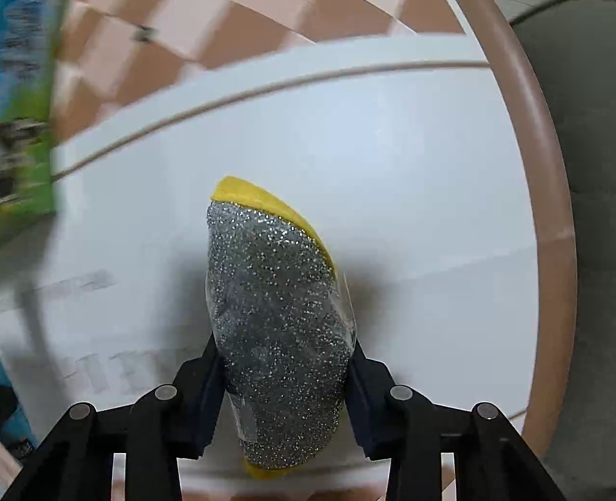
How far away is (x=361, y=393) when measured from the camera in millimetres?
76

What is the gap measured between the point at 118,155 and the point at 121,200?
0.090ft

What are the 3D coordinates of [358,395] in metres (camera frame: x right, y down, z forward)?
(0.015, 0.041, 0.077)

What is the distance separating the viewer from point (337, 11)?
0.422ft

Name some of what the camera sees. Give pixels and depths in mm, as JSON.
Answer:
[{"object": "white round mat", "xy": [406, 162], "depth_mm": 136}, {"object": "silver scouring sponge", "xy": [279, 342], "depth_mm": 82}]

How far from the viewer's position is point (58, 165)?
0.463 ft

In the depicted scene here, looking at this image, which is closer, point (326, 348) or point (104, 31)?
point (326, 348)

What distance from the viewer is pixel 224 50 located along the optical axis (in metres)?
0.133

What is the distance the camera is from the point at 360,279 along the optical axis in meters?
0.143

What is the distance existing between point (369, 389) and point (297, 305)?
0.032 m

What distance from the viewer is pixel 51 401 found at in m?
0.160

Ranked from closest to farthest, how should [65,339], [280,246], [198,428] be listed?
[198,428]
[280,246]
[65,339]

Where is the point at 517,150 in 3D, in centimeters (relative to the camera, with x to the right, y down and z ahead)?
(12.0, -5.7, 13.2)

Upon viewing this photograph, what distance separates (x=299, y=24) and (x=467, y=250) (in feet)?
0.493

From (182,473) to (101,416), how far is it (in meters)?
0.161

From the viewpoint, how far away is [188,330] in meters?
0.148

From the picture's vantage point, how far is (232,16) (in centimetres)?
13.0

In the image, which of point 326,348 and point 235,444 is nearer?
point 326,348
